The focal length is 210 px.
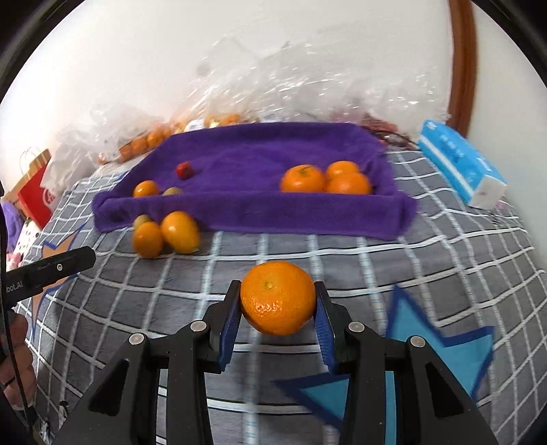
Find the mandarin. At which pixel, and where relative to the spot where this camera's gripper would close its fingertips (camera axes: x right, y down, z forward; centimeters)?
[277, 297], offset (-0.1, -0.7, -3.4)

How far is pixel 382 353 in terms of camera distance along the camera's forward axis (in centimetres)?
5.9

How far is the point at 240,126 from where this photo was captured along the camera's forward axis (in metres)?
0.316

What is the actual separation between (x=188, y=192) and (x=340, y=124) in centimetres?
25.2

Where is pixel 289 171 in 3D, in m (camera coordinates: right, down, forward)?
(0.011, -0.059, 0.193)

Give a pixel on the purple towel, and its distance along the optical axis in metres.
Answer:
[253, 164], 0.273 metres

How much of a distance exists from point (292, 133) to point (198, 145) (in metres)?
0.161

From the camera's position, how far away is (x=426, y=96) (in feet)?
0.921

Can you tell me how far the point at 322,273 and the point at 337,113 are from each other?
290mm

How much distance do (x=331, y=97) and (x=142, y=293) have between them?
1.210 ft

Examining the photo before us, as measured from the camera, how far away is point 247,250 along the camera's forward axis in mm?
177

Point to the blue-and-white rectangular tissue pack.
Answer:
(460, 164)

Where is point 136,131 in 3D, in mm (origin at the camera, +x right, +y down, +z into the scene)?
(-308, -221, 343)

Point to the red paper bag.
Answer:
(36, 195)

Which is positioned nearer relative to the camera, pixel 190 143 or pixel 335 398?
pixel 335 398

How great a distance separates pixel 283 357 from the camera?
110mm

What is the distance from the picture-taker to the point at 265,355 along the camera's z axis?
11.1 cm

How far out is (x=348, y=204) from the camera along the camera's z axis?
0.535 ft

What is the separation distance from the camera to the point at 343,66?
9.63 inches

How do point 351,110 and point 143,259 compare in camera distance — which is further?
point 351,110
